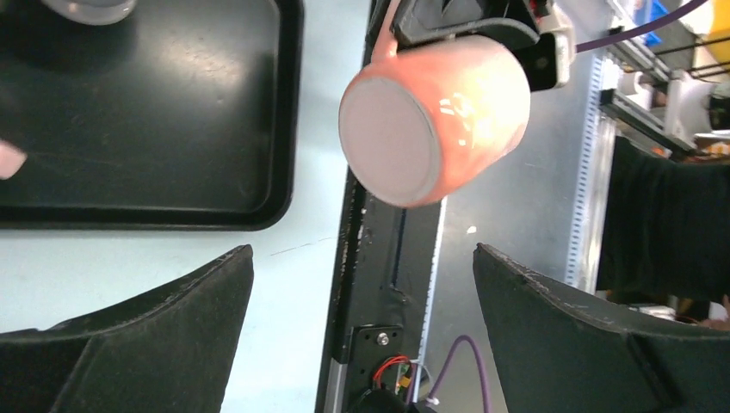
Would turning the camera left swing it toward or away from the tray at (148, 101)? Toward.
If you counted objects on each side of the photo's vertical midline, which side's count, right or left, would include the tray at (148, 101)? Left.
